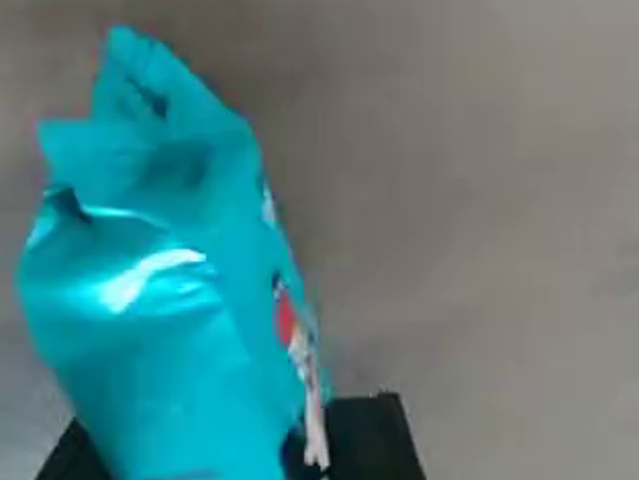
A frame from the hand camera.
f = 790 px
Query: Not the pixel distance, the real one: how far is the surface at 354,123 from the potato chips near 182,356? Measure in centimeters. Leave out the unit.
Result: 8.5
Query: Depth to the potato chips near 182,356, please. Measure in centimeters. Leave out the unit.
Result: 10.2
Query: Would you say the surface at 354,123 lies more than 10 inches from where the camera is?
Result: Nope.
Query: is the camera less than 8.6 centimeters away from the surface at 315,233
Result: Nope.
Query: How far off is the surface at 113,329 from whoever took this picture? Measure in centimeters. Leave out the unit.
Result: 10.0
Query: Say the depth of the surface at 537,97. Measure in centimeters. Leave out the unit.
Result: 18.2
